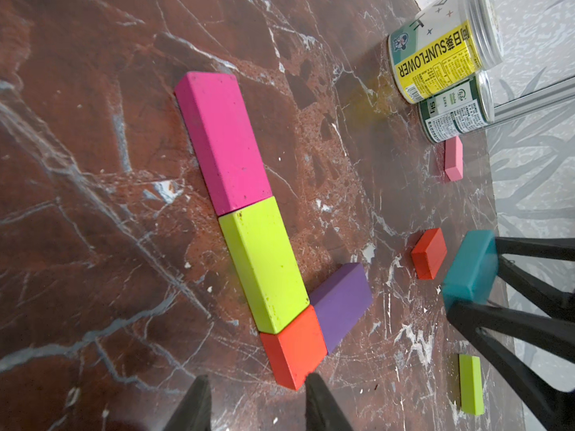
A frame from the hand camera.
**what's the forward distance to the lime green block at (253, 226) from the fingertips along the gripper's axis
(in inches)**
around 2.2 inches

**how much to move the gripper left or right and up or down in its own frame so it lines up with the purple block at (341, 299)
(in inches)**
right: 2.1 inches / down: 0.8 inches

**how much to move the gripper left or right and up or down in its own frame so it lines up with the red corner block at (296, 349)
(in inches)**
right: 0.8 inches / down: 0.9 inches

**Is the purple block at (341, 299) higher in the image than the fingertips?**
yes

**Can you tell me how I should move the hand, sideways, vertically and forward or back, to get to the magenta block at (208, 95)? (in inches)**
left: 0.9 inches / up: 3.4 inches / forward: 2.9 inches

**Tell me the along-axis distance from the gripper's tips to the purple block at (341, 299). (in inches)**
around 2.8 inches

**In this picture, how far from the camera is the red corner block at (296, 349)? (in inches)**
around 5.4 inches

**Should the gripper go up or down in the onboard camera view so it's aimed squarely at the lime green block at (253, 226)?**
up

